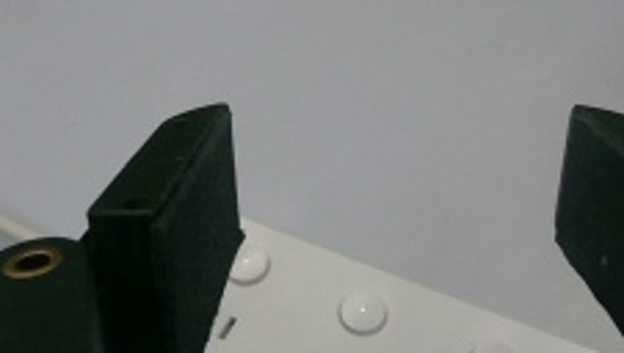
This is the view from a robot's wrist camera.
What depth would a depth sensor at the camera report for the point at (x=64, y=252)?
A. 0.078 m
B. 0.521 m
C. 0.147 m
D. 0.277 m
A
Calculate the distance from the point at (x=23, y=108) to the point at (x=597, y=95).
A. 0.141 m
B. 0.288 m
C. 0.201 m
B
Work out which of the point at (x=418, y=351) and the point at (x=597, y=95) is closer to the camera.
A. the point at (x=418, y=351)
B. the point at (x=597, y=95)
A
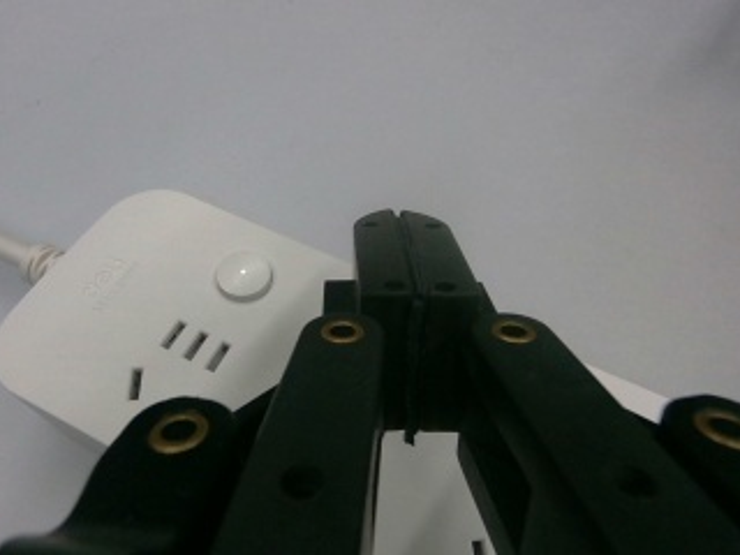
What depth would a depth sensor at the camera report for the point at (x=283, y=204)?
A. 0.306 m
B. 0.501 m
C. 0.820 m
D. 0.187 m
D
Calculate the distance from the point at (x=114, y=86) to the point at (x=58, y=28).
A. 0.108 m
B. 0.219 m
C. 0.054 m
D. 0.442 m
C
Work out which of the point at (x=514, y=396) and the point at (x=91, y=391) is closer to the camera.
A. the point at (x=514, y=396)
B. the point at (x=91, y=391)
A
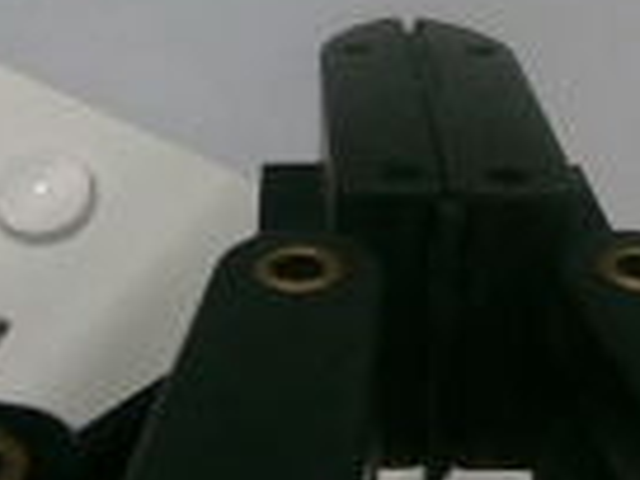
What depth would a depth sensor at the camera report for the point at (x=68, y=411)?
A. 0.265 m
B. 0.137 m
B
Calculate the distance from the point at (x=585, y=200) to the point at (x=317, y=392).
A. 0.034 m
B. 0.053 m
A
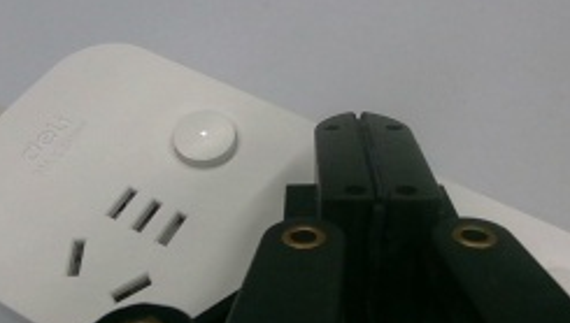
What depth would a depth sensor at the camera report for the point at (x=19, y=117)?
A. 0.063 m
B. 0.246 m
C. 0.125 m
C
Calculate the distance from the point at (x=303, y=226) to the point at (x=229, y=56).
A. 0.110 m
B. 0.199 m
A
